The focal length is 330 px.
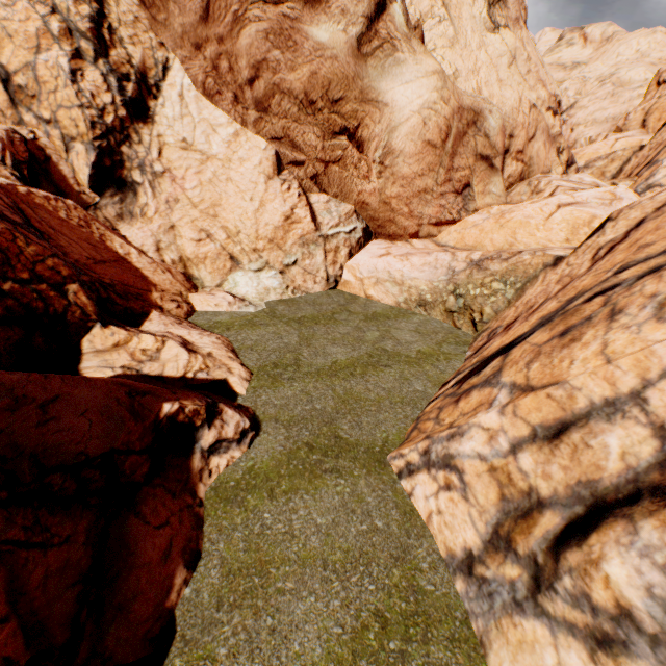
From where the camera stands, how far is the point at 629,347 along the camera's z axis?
14.6ft

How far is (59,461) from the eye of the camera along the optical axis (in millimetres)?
4883

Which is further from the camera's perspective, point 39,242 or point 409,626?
point 39,242

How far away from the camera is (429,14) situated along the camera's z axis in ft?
59.0

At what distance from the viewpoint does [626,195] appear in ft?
43.4

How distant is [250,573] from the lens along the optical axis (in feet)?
15.7

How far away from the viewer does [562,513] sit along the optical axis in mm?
4059

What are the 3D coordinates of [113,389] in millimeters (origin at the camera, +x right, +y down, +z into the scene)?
(-3808, 986, 5789)

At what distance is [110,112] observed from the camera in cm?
1259

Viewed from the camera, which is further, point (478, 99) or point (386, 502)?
point (478, 99)

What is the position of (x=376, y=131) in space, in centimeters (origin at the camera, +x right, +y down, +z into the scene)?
(189, -881, 1457)

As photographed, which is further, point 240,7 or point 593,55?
point 593,55

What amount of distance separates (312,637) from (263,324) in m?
8.44

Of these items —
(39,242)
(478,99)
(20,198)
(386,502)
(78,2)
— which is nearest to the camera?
(386,502)

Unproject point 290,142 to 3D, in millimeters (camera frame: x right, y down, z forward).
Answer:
(-1839, -8333, 14531)

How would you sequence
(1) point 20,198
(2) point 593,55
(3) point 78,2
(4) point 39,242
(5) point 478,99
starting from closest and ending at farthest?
(4) point 39,242 → (1) point 20,198 → (3) point 78,2 → (5) point 478,99 → (2) point 593,55

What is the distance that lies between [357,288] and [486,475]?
10546 millimetres

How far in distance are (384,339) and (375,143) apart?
903 cm

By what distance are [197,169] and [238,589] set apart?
576 inches

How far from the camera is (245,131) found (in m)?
14.6

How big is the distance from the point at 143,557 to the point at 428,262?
1336cm

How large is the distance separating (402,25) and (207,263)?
41.9 ft

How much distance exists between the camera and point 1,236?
712cm
